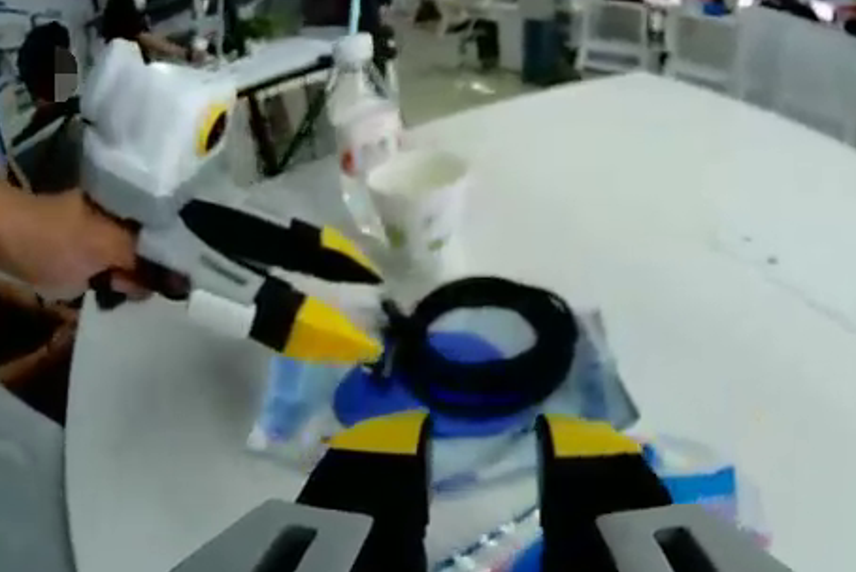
The physical width of the cup comes out to six centimetres.
The segment joining the bottle at pixel x=366, y=117 and the cup at pixel x=415, y=204 has a length of ten centimetres.
Of the pair the cup and the bottle, the one farther out is the bottle.
Tip to tip, the cup measures about nine centimetres.
